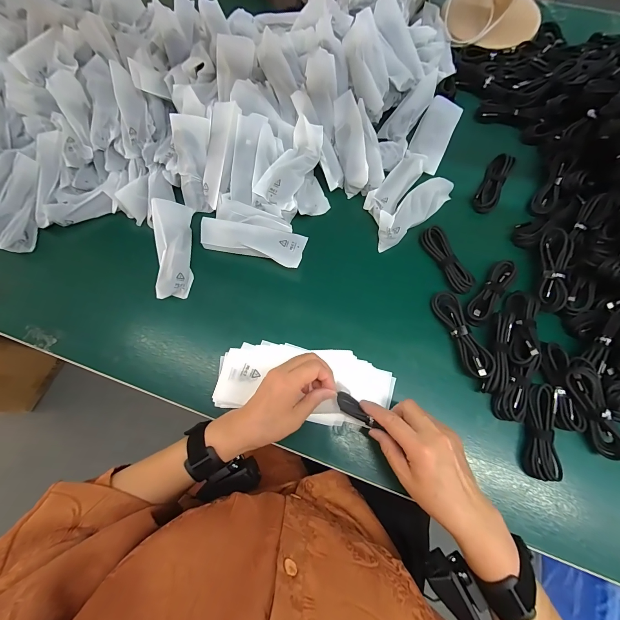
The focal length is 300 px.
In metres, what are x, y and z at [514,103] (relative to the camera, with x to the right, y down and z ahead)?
(0.363, -0.368, 0.528)

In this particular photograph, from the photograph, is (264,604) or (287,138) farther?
(287,138)

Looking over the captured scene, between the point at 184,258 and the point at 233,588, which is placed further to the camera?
the point at 184,258

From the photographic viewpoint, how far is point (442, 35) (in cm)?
56.5

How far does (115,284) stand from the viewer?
529 millimetres

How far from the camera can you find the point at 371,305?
449mm

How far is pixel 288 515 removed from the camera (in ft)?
0.861

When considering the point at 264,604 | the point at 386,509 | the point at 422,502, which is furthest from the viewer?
the point at 386,509

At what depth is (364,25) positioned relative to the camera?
0.497 m

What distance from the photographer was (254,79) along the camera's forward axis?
1.626ft

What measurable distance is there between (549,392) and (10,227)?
2.684 feet

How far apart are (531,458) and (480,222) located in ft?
1.188

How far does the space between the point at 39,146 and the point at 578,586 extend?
1534 mm

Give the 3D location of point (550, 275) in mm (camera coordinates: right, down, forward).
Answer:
(340, -49, 420)

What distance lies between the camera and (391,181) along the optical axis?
0.477 meters

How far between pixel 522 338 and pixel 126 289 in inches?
24.44

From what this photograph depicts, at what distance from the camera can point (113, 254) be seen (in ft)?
1.704

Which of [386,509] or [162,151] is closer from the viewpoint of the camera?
[386,509]

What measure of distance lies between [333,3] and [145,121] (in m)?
0.390

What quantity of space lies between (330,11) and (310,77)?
15.9 cm

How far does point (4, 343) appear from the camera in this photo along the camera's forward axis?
954mm

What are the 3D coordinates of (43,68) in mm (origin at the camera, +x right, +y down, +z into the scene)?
(-418, -380, 466)

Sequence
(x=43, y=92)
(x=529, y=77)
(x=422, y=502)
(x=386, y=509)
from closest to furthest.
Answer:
(x=422, y=502), (x=386, y=509), (x=43, y=92), (x=529, y=77)
